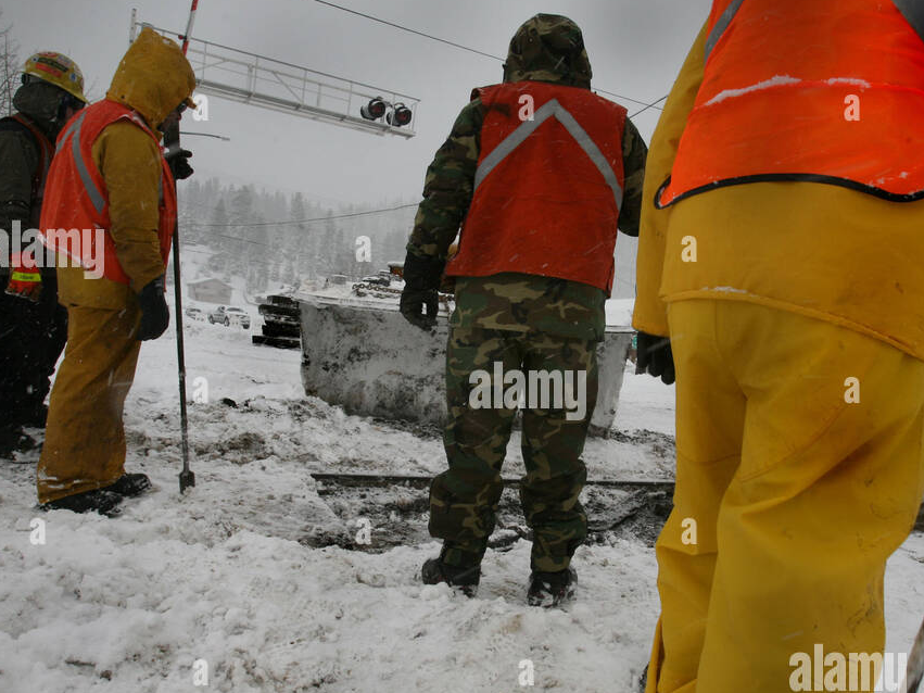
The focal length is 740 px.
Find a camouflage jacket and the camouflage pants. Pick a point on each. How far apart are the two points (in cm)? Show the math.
Camouflage jacket: at (462, 187), depth: about 225.9 cm
Camouflage pants: at (493, 430), depth: about 225.1 cm
Gap across the image: about 75.3 cm
Depth gap = 225.9 - 225.1 = 0.8 cm
Total distance = sqrt(gap across the image^2 + depth gap^2) = sqrt(75.3^2 + 0.8^2) = 75.3 cm
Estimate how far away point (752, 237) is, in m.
1.286
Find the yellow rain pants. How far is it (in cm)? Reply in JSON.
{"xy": [777, 566], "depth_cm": 124.7}
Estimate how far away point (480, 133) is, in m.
2.250
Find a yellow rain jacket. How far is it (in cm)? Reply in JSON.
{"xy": [134, 171], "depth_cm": 254.3}
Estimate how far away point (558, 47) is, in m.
2.268
